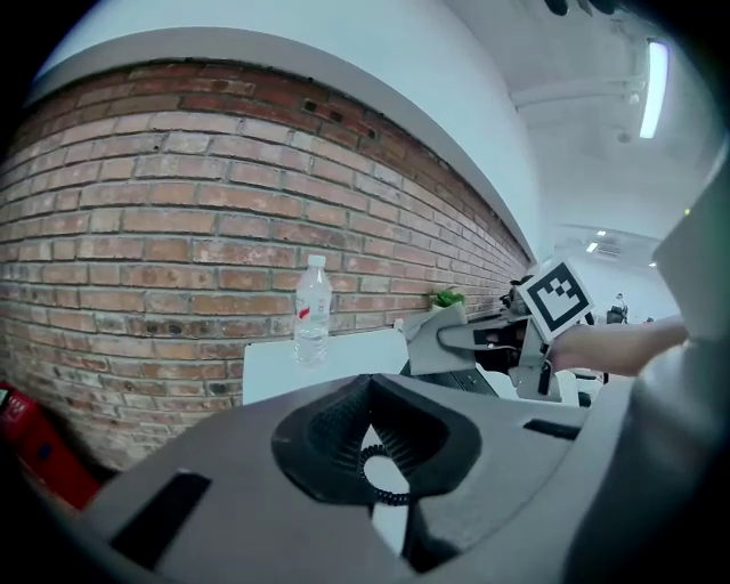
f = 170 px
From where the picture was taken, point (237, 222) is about 0.310 m away.
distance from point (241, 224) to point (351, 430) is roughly 0.420 m
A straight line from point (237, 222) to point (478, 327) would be 0.478 m long.
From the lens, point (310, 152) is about 0.352 m away.
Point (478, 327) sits 0.192 m from the camera.
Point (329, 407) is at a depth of 0.063 m.
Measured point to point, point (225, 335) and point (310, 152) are 0.497 m apart.
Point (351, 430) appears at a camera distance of 0.075 m.
